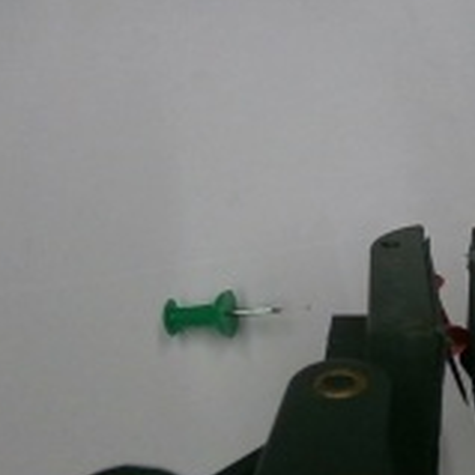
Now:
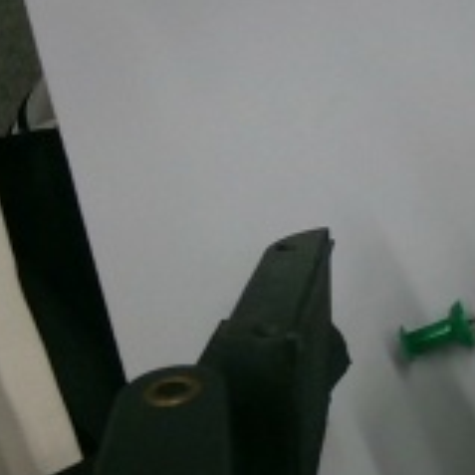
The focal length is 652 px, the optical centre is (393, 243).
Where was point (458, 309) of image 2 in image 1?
[222, 298]
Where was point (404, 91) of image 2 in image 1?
[263, 83]
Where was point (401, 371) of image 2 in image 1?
[163, 341]
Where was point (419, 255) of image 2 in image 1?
[219, 239]
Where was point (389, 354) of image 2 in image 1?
[158, 322]
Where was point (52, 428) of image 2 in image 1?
out of view
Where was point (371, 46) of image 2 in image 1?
[249, 33]
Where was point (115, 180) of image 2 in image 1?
out of view
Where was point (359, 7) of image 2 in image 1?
out of view
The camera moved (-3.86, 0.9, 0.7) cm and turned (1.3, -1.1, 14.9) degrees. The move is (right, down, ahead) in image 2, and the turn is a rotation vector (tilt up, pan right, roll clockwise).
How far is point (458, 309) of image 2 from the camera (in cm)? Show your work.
Same point in image 1: (222, 298)
Lens distortion: small
Without the rotation = (222, 298) rotated by (-1.3, 1.1, -14.9) degrees = (256, 353)
Disparity in x = 256 - 458 = -202 px
Pixels from centre = 256 - 393 = -137 px
Depth = (focal length * move right - pixels from centre * move ahead) / disparity = (652 * (-3.86) - (-137) * 0.7) / (-202) = (-2516.72 - (-95.9)) / (-202) = -2420.82 / (-202) = 12.0 cm
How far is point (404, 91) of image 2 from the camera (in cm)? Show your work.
Same point in image 1: (263, 83)
Lens distortion: small
Without the rotation = (263, 83) rotated by (-1.3, 1.1, -14.9) degrees = (242, 136)
Disparity in x = 242 - 404 = -162 px
Pixels from centre = 242 - 393 = -151 px
Depth = (focal length * move right - pixels from centre * move ahead) / disparity = (652 * (-3.86) - (-151) * 0.7) / (-162) = (-2516.72 - (-105.7)) / (-162) = -2411.02 / (-162) = 14.9 cm
